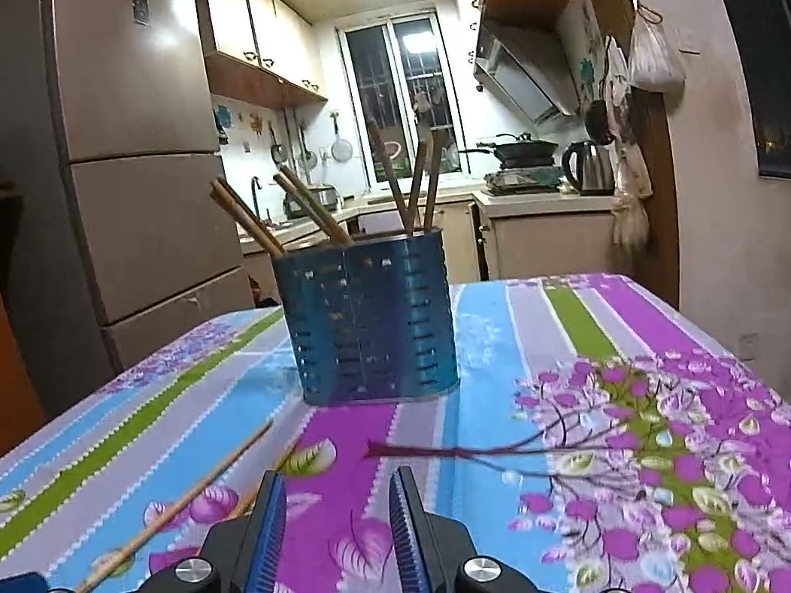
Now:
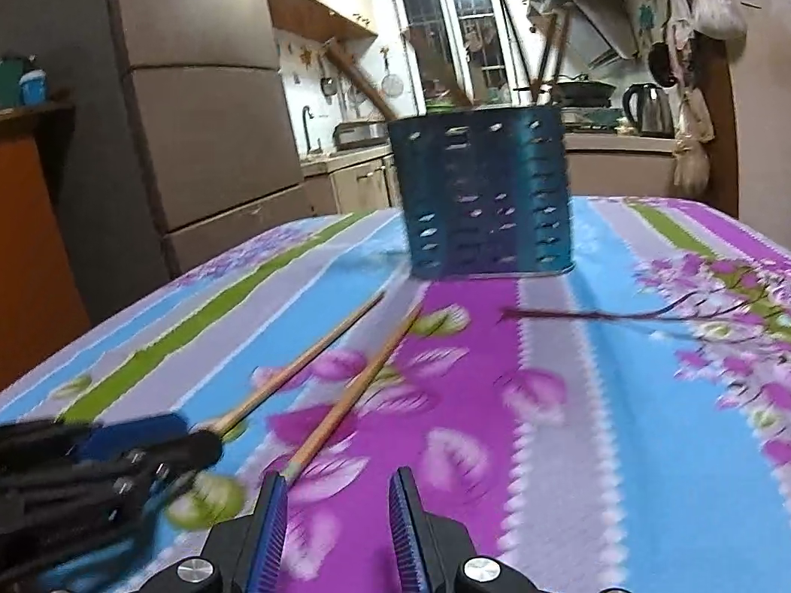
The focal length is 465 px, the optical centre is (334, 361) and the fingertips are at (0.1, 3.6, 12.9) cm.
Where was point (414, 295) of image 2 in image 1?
[297, 425]
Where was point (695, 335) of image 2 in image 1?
[550, 472]
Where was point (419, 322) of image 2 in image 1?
[291, 460]
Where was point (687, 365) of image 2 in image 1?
[526, 512]
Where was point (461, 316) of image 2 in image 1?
[327, 455]
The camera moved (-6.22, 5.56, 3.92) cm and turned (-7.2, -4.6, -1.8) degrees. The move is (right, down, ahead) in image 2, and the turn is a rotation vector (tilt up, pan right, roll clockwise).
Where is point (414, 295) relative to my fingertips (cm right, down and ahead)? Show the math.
In image 1: (297, 425)
Lens distortion: small
Without the rotation = (297, 425) rotated by (7.2, 4.6, 1.8) degrees = (334, 365)
Shift in x = 334 - 414 = -80 px
Pixels from centre = 334 - 334 = 0 px
Depth = (focal length · move right - pixels from centre · move ahead) / shift = (465 · (-6.22) - 0 · 3.92) / (-80) = (-2892.3 - 0) / (-80) = -2892.3 / (-80) = 36.2 cm
Right of the camera = (x - centre x) · depth / focal length = (414 - 334) · 36.2 / 465 = 6.2 cm
Down from the camera = (y - centre y) · depth / focal length = (295 - 361) · 36.2 / 465 = -5.1 cm
From the fingertips = (right, down, depth) - fingertips = (6.2, -5.1, 36.2) - (0.1, 3.6, 12.9) = (6.1, -8.7, 23.3) cm
Is that point where the fingertips would close? no
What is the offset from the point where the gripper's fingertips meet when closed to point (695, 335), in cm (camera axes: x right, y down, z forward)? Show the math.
In image 1: (550, 472)
Lens distortion: too large to triangulate
Estimated depth ≈ 21.4 cm
Right of the camera ≈ 21.4 cm
Down from the camera ≈ -1.5 cm
From the fingertips = (right, down, depth) - fingertips = (21.4, -1.5, 21.4) - (0.1, 3.6, 12.9) = (21.3, -5.1, 8.5) cm
Is that point where the fingertips would close? no
